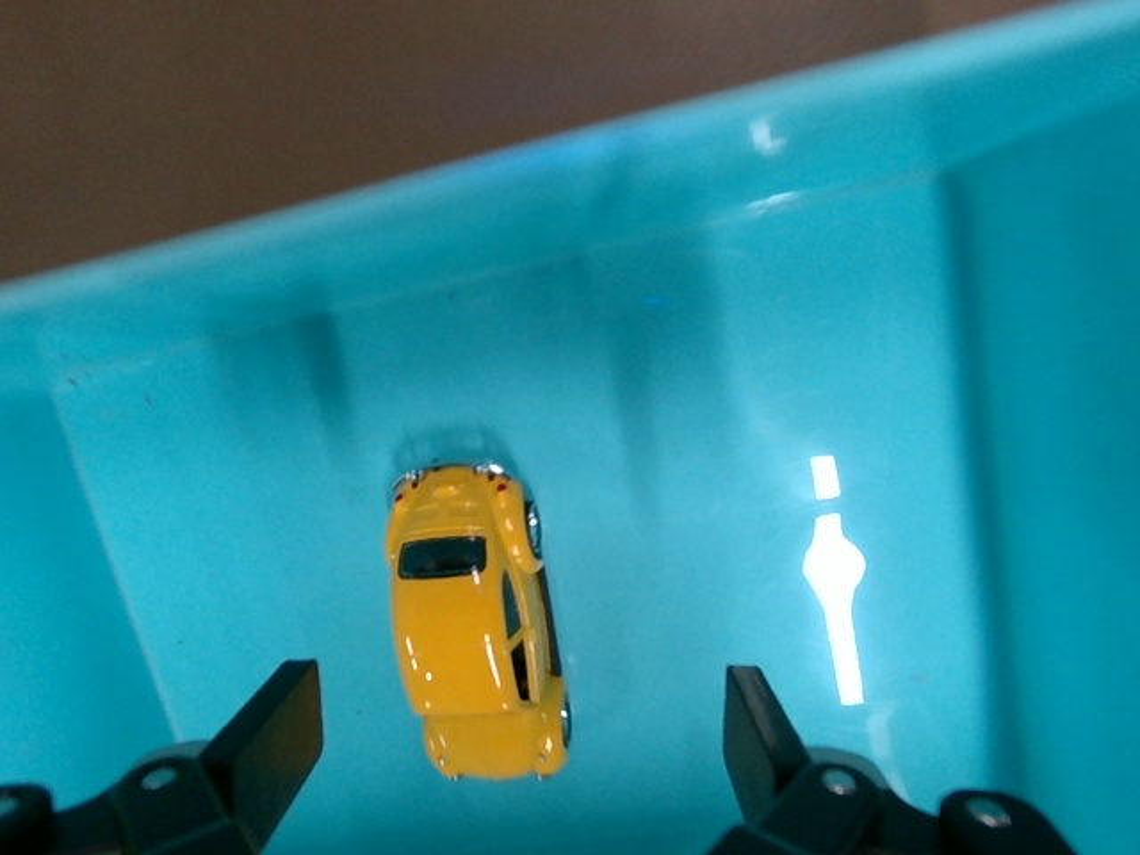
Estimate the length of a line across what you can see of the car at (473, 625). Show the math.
Actual span ≈ 10.1 cm
Opposite edges: (447, 463), (498, 780)
Apparent span = √((498 - 447)² + (780 - 463)²) = 321 px
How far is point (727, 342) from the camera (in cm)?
20.3
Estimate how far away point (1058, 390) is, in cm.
16.9
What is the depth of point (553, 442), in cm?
21.7
